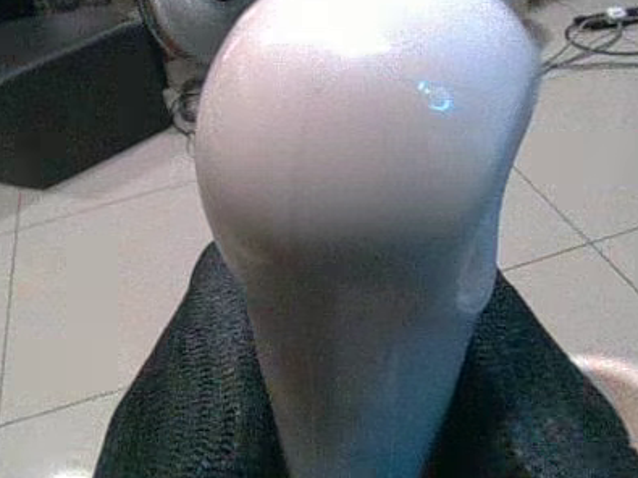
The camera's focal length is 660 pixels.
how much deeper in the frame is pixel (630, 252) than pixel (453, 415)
Approx. 100.6 cm.

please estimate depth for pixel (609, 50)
Approx. 151.2 cm.

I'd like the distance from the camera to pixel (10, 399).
Approx. 97.2 cm.

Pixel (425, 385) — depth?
Approx. 5.8 cm.

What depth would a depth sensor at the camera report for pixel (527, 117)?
Approx. 6.5 cm.

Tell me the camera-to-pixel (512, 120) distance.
Approx. 6.2 cm.

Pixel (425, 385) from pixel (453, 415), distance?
Approx. 1.3 cm.

